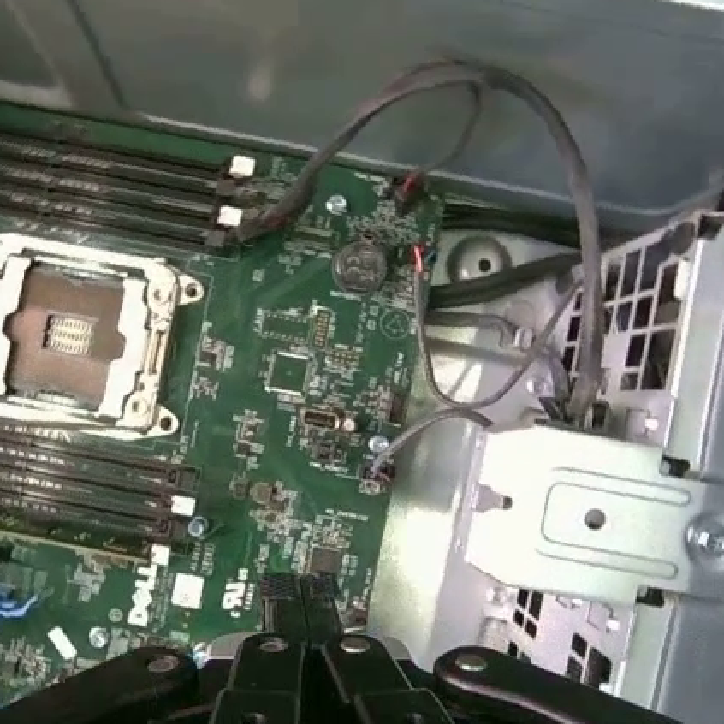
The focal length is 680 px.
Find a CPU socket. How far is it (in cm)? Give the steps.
Position in the image: (67, 322)
Edges: (53, 427), (85, 247)
Size in the image = √((85 - 53)² + (427 - 247)²) = 183 px
Actual size ≈ 7.7 cm
Depth = focal length · actual size / size in the image = 680 · 7.7 / 183 = 28.6 cm
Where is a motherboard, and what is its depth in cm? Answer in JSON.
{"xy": [36, 415], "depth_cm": 28.1}
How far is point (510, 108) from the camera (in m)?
0.215
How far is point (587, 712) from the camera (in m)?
0.087
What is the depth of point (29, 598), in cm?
27.9
